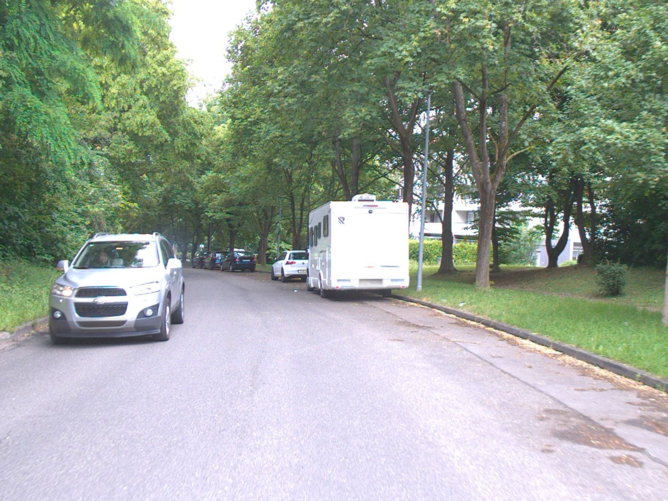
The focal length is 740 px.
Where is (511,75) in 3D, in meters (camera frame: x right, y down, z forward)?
(4.25, -4.00, 17.62)

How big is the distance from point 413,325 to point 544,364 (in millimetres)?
5212

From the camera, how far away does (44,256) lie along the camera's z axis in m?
22.1

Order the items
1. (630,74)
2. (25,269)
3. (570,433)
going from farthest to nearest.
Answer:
1. (25,269)
2. (630,74)
3. (570,433)

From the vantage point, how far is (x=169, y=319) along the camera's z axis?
12442mm

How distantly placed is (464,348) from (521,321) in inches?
112

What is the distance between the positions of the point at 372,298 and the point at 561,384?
14.2m

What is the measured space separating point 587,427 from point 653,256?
26816 millimetres

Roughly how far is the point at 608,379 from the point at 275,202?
44187 millimetres

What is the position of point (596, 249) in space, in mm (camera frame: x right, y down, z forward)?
(13823, -71, 38751)

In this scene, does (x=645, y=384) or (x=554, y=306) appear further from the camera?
(x=554, y=306)

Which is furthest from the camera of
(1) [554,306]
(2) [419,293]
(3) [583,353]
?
(2) [419,293]

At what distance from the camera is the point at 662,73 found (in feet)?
39.5

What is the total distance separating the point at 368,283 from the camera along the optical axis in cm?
2130

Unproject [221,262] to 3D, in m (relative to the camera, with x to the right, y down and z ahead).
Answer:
(-8.48, 0.82, 56.73)

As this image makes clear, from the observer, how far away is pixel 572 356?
1055 centimetres

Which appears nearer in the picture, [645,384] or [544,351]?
[645,384]

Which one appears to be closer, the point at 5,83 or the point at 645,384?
the point at 645,384

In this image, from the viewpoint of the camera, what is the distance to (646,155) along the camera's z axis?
39.4ft

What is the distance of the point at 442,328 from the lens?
14.3 metres

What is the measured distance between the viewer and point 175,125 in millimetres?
37143

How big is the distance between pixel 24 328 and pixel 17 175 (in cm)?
397

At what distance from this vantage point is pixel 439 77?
53.6 ft
